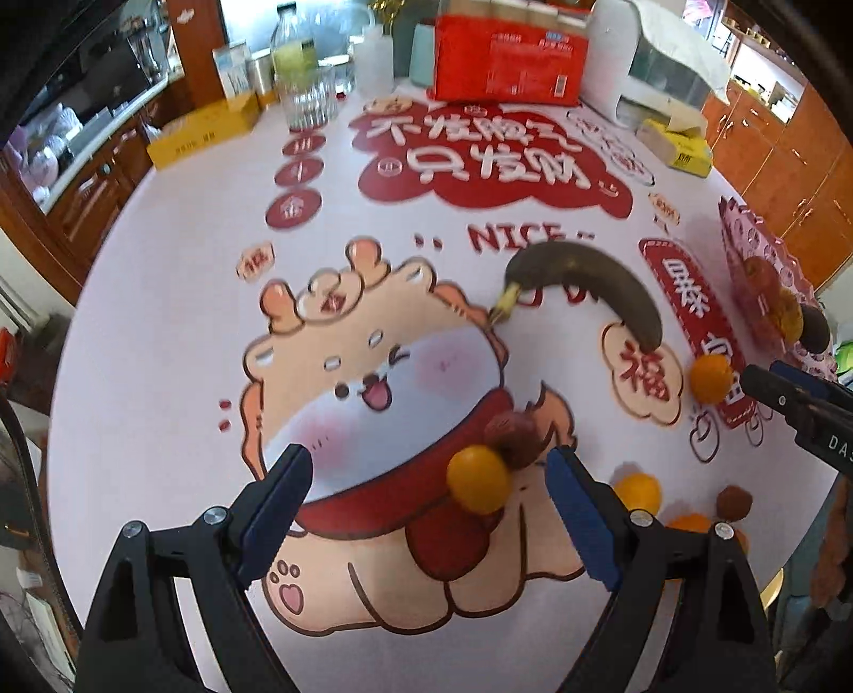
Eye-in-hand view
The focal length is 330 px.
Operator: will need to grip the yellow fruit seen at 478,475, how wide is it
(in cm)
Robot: 3.1
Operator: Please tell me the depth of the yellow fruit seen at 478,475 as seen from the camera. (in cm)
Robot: 15.3
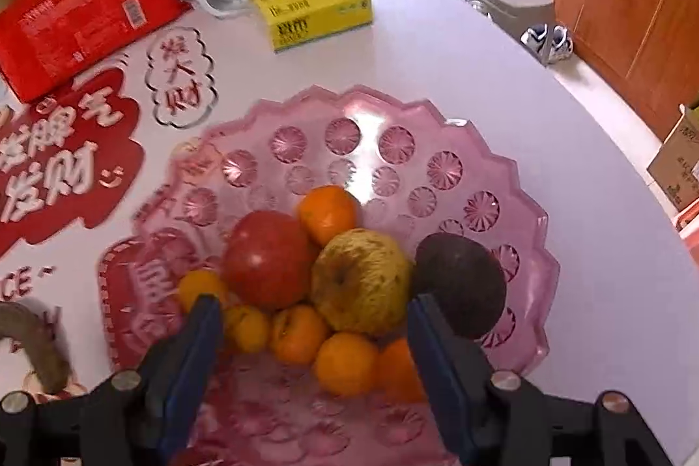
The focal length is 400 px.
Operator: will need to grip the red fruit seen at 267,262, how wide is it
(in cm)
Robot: 5.5
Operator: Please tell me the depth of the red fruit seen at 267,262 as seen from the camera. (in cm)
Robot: 24.1
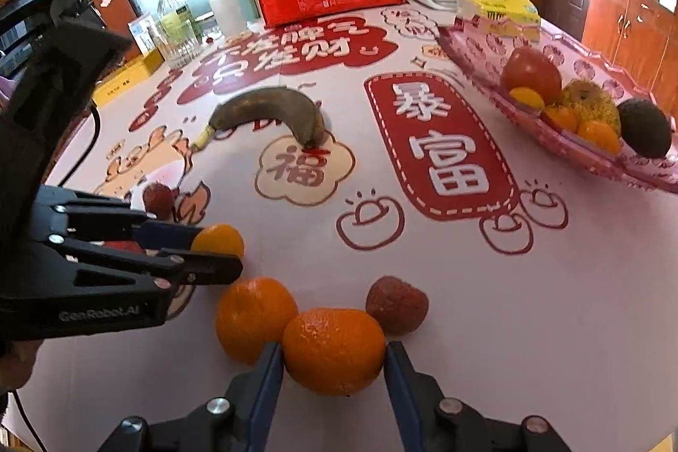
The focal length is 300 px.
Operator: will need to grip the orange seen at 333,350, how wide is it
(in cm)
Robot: 3.9
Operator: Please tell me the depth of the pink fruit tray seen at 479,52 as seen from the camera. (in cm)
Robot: 21.6
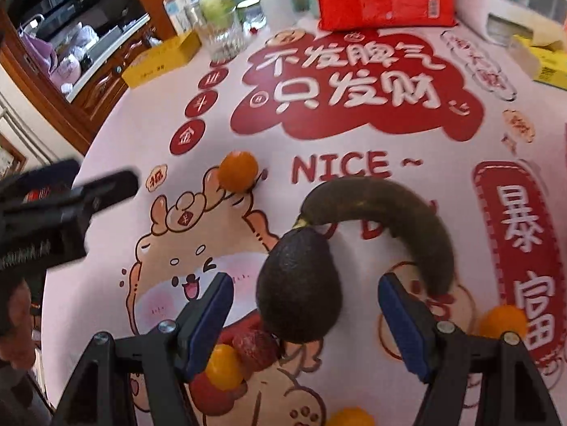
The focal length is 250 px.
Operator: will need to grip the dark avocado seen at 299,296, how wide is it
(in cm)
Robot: 5.4
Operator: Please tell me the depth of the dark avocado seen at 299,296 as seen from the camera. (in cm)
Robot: 13.9
